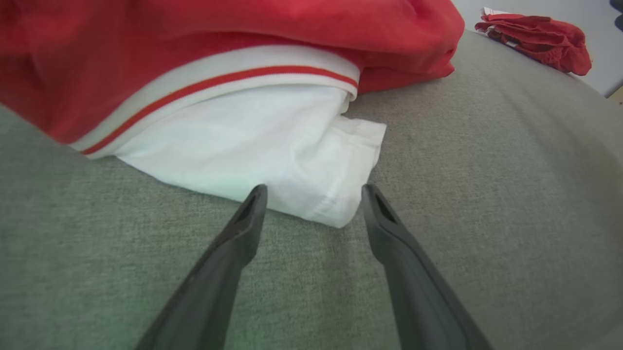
Operator: i need the depth for the striped hem at [219, 83]
Robot: About 105mm
Operator: depth of the point at [306, 160]
Robot: About 107mm
Operator: I need the actual distance from the point at [306, 160] to the striped hem at [219, 83], not the on-screen one.
Robot: About 51mm
Operator: Tell me how far it is between the point at [320, 103] and the point at [256, 315].
Robot: About 95mm
Operator: How far from the camera would you say the point at [248, 118] is?
Robot: About 110mm
